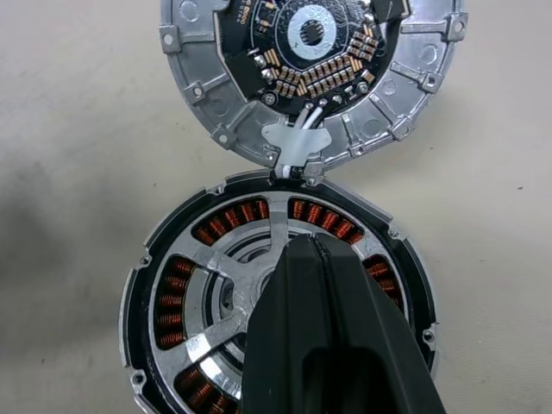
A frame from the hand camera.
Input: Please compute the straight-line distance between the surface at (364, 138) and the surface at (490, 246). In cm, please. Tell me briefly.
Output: 7.7 cm or so.
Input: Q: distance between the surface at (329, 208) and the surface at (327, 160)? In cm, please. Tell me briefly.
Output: Around 1.7 cm, point to point.
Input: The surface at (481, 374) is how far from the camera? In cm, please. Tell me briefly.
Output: That's 12.1 cm.
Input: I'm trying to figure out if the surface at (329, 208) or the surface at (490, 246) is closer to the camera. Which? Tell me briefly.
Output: The surface at (329, 208) is closer to the camera.
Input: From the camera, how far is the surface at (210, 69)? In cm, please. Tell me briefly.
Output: Its depth is about 11.0 cm.
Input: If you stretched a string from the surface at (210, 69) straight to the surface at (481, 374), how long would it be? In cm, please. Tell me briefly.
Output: Somewhere around 14.0 cm.
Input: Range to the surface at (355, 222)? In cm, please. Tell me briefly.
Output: Its depth is about 12.2 cm.
